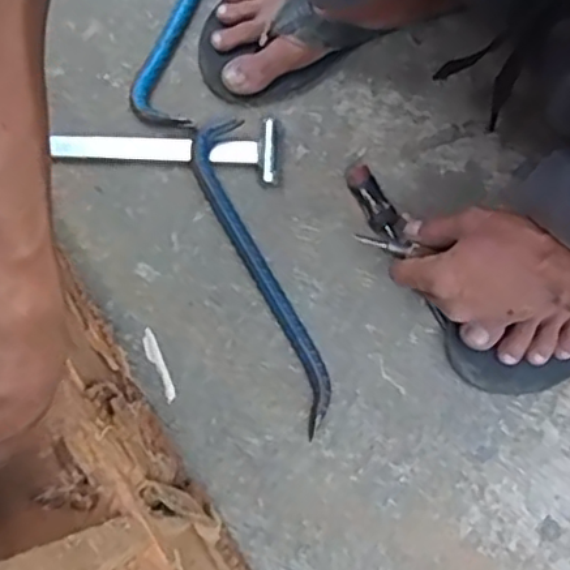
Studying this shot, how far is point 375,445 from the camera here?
24.17 inches

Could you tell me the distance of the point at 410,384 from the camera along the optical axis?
61.9 centimetres

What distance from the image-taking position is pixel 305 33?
0.630 m

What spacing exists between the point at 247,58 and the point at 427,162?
7.08 inches

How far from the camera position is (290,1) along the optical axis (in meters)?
0.635

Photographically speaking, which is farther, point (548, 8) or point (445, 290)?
point (445, 290)

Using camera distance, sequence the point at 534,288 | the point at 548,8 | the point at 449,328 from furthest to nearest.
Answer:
the point at 449,328 > the point at 534,288 > the point at 548,8

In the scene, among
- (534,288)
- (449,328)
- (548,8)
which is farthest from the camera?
(449,328)

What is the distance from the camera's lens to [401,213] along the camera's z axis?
25.40 inches

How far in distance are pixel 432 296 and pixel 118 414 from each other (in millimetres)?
227

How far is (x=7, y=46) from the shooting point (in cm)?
27.0

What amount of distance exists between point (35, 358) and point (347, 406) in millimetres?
329

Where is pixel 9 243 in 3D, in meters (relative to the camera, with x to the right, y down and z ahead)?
(-0.106, -0.017, 0.306)

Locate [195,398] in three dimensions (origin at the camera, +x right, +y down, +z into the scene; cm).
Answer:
(-7.2, 9.1, 63.6)

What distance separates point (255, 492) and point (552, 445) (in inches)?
9.29

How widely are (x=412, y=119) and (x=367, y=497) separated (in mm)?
318

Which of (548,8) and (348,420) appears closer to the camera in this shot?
(548,8)

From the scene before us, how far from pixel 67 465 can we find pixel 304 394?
21.7cm

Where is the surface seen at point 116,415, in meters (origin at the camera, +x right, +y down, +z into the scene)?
(-0.108, 0.083, 0.512)

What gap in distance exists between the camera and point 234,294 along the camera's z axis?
25.51 inches

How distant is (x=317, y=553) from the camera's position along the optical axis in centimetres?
60.6

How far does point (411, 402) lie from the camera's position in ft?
2.024

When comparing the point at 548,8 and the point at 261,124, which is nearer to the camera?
the point at 548,8
